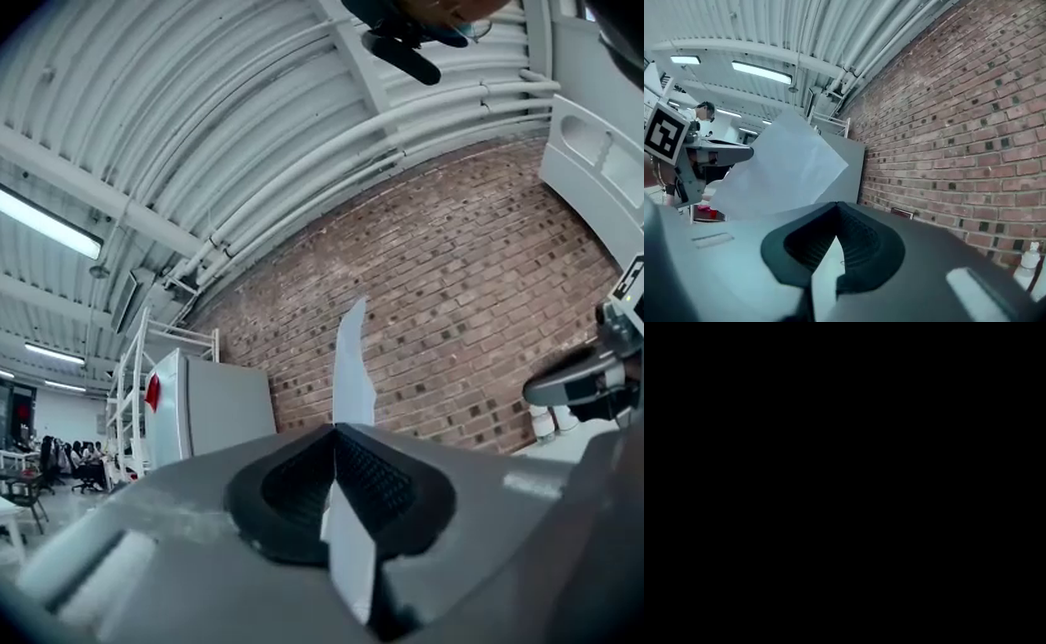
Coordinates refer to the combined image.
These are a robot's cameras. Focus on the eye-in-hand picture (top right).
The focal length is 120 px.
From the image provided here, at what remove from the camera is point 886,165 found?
3.160ft

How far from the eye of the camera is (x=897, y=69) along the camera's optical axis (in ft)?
3.135

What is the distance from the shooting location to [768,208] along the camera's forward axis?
205mm

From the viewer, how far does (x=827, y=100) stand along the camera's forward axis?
217.7 centimetres

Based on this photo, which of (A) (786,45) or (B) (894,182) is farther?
(A) (786,45)

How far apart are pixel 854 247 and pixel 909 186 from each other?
0.774 m

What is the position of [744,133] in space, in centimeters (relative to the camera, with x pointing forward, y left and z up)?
(320.7, 346.5, 83.6)

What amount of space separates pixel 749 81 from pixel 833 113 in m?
2.351

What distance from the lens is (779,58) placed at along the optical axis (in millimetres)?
1292

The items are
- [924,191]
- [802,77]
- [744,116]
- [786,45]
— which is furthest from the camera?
[744,116]

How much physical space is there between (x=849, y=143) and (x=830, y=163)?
87.6 cm

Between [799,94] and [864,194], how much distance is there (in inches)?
109.45

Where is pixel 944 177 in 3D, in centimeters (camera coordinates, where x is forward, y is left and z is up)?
(53.0, -52.4, -9.9)

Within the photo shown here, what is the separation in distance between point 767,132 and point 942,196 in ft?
2.552

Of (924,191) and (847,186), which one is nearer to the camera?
(924,191)

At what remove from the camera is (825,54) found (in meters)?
1.423

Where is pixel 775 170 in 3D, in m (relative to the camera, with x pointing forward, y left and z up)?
(0.212, 0.135, -0.022)

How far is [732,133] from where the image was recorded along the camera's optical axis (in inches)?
119.08

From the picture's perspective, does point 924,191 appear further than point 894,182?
No

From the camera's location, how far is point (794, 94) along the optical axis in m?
2.508

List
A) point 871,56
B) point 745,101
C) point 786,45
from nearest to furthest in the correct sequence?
point 871,56
point 786,45
point 745,101

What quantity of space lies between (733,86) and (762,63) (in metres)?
1.731

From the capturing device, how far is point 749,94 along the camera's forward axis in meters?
2.478
